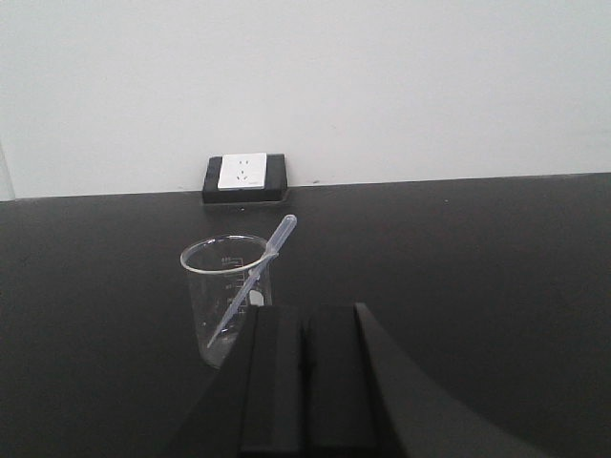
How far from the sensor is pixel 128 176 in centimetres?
92.9

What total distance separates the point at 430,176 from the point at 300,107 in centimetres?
27.5

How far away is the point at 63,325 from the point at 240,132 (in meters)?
0.500

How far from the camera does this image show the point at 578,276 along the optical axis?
0.506m

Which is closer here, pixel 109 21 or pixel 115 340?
pixel 115 340

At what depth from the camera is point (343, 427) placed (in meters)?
0.080

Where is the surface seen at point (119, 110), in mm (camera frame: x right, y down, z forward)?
(-346, -195, 885)

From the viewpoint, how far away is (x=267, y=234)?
687mm

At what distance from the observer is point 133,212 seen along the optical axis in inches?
32.45

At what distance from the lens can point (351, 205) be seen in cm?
77.7

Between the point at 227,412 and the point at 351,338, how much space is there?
1.38 inches

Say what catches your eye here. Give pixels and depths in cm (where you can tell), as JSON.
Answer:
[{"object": "clear graduated glass beaker", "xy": [202, 306]}, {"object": "white wall socket", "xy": [241, 172], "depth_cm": 86.0}, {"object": "plain white wall", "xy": [382, 86], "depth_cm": 83.8}]

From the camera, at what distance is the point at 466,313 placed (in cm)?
45.2

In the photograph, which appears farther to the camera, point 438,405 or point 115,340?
point 115,340

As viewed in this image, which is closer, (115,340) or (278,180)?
(115,340)

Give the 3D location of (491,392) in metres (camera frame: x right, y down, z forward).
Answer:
(0.137, 0.132, 0.349)

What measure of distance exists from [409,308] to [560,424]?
0.173m

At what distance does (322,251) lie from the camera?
0.615m
